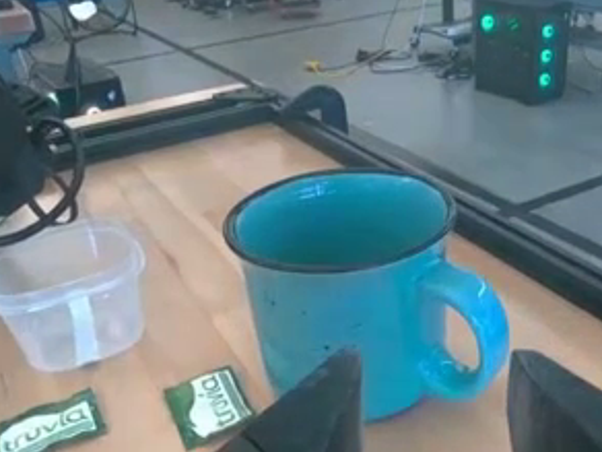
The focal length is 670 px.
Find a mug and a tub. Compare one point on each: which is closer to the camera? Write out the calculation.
Mug: pixel (345, 294), depth ≈ 29.5 cm
Tub: pixel (62, 294), depth ≈ 35.8 cm
Depths: 29.5 < 35.8
Closer: mug
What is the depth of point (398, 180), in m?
0.362
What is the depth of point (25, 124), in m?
0.407
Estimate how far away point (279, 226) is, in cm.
35.9
